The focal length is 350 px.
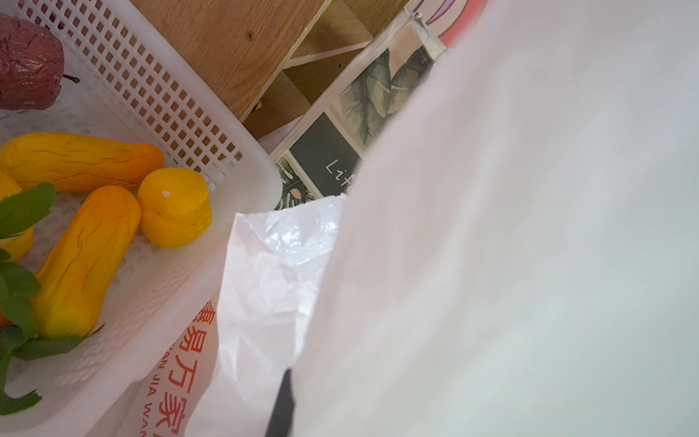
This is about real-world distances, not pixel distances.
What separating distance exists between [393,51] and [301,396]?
0.30 metres

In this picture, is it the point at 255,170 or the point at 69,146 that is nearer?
the point at 69,146

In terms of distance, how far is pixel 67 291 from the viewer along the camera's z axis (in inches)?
7.81

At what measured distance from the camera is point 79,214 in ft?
0.76

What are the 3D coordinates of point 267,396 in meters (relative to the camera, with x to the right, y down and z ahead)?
(-0.029, 0.056, 0.119)

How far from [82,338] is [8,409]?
4.8 centimetres

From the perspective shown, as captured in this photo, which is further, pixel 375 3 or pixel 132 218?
pixel 375 3

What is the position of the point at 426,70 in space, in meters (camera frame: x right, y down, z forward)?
(0.064, -0.120, 0.309)

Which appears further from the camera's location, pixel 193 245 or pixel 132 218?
pixel 193 245

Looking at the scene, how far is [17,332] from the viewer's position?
176 mm

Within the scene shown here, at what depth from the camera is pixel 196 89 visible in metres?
0.30

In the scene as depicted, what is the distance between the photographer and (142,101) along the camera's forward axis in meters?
0.30

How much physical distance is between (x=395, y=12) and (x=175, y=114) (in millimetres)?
377

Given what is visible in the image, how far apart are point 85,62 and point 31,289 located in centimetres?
22.3

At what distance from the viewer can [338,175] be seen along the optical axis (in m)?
0.38

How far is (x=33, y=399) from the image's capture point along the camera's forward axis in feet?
0.54

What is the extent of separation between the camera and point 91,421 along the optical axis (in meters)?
0.14

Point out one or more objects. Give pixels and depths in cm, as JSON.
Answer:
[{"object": "lattice basket", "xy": [132, 64], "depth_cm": 29.6}]
